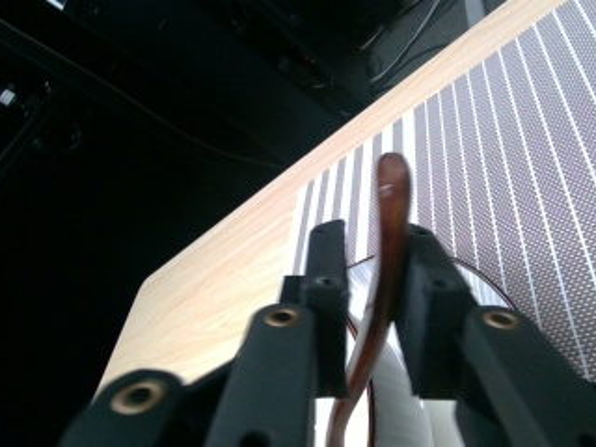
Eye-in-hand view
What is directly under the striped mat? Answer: a light wood tabletop
How far from the point at [149, 310] is the handle at [388, 243], in centimetres? Answer in a sentence. Answer: A straight line from the handle at [388, 243] to the point at [149, 310] would be 64.5cm long.
Please report the distance between the lens and the point at [582, 40]. I need it in centimetres. Answer in a sentence. Answer: The point at [582, 40] has a depth from the camera of 22.1cm.
How far does the handle at [388, 243] lie from the point of view of this shot, in centimetres? Answer in a sentence. Answer: From the viewpoint of this photo, the handle at [388, 243] is 8.4cm away.
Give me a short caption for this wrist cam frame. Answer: Gripper holding a brown handle over a table
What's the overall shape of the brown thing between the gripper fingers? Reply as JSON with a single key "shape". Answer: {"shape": "long, thin and slightly curved"}
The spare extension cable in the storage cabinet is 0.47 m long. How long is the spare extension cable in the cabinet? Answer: 0.47 m
